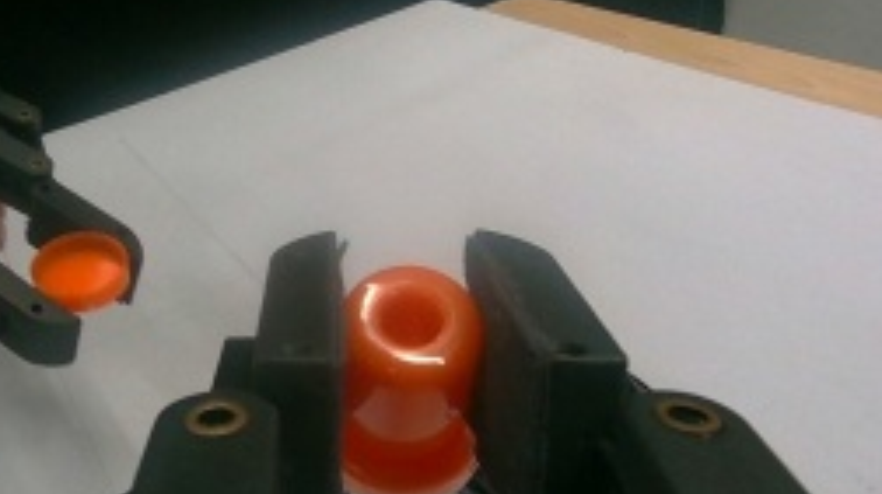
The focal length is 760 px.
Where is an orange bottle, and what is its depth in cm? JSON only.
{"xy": [414, 327], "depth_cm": 9.4}
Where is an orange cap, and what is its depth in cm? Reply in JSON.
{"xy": [78, 264], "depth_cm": 21.4}
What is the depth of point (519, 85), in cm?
46.7
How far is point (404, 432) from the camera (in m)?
0.093
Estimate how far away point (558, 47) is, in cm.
50.5
